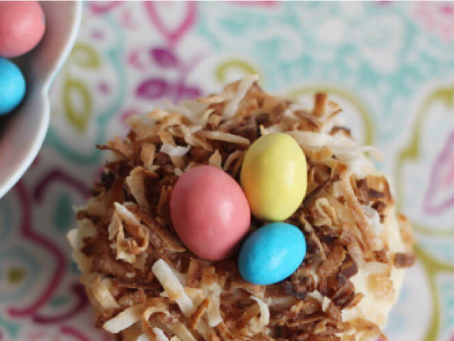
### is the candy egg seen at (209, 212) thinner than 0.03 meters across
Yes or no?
yes

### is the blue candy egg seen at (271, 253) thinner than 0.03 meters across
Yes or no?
yes

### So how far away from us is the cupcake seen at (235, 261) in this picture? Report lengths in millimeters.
I'd estimate 226 millimeters.

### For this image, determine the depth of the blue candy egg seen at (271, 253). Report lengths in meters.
About 0.214 meters.

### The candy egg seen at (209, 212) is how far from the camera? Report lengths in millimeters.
Depth: 213 millimeters.

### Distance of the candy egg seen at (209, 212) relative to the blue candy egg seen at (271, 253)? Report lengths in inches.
roughly 0.6 inches

